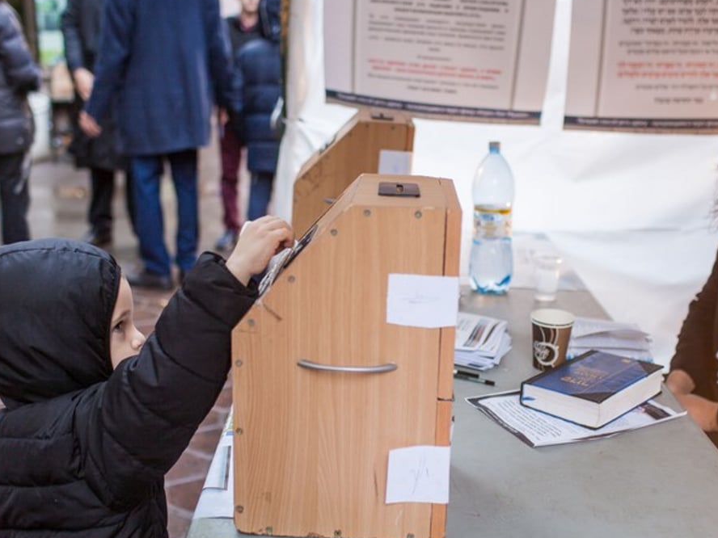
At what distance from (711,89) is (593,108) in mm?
415

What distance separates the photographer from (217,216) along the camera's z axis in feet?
24.3

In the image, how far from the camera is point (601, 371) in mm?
1763

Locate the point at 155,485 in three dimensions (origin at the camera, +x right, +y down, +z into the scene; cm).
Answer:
(-37, 40, 153)

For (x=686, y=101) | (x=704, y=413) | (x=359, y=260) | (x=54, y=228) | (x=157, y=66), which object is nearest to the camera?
(x=359, y=260)

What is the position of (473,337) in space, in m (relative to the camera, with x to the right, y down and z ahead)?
(0.28, 0.17, 2.03)

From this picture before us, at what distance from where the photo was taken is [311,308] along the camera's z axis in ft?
3.84

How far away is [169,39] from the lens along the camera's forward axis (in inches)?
187

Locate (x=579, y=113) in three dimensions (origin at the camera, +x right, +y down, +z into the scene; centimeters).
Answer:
(81, -57, 306)

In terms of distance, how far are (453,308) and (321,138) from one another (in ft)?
6.98

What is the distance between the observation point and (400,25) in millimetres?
2929

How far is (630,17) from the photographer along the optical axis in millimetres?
2870

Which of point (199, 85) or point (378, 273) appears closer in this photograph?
point (378, 273)

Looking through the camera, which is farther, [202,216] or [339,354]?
[202,216]

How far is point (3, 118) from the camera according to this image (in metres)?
4.72

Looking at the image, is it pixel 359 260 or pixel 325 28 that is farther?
pixel 325 28

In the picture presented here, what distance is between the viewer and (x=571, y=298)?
8.26 feet

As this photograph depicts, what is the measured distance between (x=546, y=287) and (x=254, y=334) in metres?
1.50

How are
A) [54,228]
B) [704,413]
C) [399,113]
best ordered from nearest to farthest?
[704,413], [399,113], [54,228]

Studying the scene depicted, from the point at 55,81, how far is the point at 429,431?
956 cm

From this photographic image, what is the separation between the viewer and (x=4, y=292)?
1.31 m

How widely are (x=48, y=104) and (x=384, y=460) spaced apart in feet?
31.8

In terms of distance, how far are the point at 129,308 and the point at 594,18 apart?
2109 millimetres
